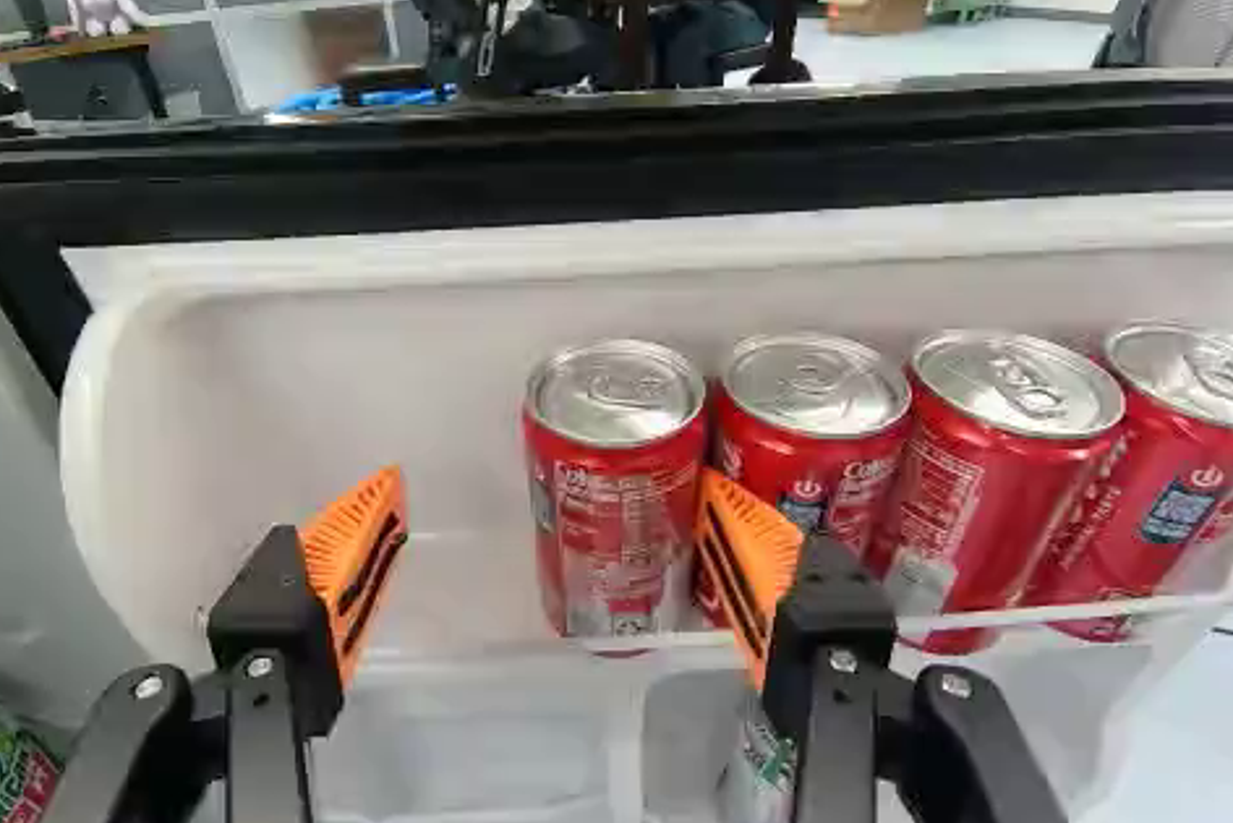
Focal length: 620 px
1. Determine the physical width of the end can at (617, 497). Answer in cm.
5.0 cm
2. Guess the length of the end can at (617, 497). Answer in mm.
99 mm
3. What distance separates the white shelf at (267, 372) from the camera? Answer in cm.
21.2 cm
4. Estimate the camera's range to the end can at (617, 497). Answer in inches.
7.0 in
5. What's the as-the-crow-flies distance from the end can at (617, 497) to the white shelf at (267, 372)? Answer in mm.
126 mm
